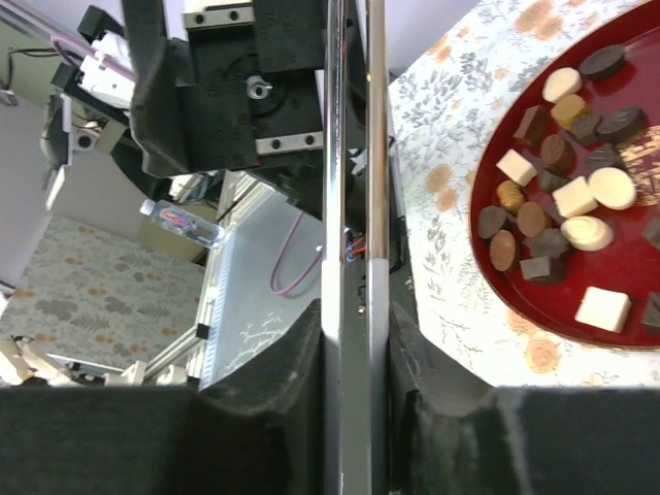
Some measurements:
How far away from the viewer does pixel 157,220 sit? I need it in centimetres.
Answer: Depth: 100.0cm.
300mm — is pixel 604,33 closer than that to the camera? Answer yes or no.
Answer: No
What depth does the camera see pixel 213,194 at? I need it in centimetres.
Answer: The depth is 150.9cm.
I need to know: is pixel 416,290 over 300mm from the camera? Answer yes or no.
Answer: Yes
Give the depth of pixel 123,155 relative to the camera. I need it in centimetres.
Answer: 166.4cm, roughly.
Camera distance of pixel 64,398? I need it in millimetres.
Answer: I'd say 35mm.
